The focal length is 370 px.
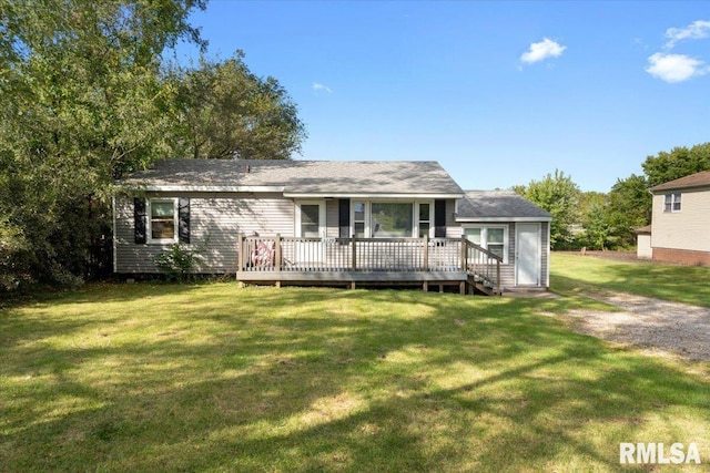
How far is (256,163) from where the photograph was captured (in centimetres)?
1502

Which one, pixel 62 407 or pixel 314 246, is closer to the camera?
pixel 62 407

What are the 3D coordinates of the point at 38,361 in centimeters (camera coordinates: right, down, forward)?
(-395, 156, 465)

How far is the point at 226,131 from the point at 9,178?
16.8m

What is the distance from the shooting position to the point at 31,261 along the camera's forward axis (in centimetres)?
834

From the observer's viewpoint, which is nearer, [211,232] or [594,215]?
[211,232]

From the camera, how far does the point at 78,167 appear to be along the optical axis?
9469 mm

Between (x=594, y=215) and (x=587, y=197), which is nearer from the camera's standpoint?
(x=594, y=215)

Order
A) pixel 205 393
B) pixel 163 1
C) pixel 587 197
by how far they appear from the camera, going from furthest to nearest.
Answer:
pixel 587 197
pixel 163 1
pixel 205 393

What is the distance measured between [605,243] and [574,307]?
28647 mm

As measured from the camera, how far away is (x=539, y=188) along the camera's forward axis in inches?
1232

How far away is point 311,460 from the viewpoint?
9.20ft

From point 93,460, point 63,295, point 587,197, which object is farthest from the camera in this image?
point 587,197

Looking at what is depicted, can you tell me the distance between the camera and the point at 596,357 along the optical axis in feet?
17.8

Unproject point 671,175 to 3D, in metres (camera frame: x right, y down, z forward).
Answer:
(32.80, -6.32, 38.66)

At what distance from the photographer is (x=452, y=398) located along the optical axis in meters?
3.91

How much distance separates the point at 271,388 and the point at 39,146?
9986 mm

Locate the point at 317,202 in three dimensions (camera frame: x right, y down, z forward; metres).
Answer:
(-1.21, -1.12, 12.15)

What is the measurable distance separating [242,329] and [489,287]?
25.5 ft

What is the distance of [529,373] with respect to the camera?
15.3 feet

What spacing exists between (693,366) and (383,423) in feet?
16.3

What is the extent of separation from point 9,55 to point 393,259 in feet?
46.0

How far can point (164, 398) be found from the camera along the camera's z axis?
375 centimetres
